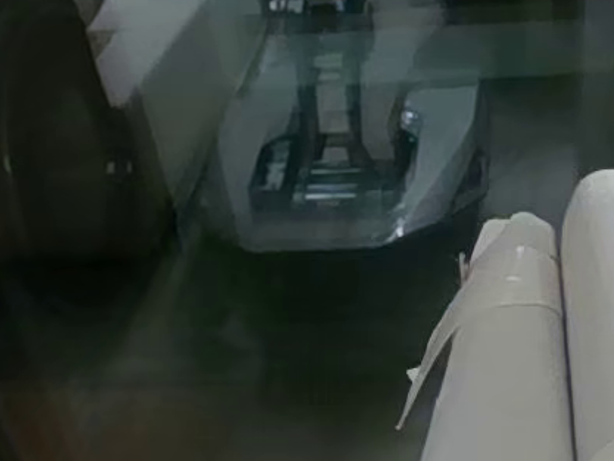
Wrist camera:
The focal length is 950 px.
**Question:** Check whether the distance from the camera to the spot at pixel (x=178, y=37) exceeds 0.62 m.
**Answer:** yep

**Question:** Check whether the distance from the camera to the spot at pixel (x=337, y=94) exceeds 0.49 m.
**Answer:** yep

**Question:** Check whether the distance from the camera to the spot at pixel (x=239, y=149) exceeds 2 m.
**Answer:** nope

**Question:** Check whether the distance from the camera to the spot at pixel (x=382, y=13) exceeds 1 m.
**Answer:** nope

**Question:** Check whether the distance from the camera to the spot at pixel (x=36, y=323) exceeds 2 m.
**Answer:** nope

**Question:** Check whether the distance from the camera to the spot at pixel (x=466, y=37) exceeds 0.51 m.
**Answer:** yep

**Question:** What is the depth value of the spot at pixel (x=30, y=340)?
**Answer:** 1.069 m

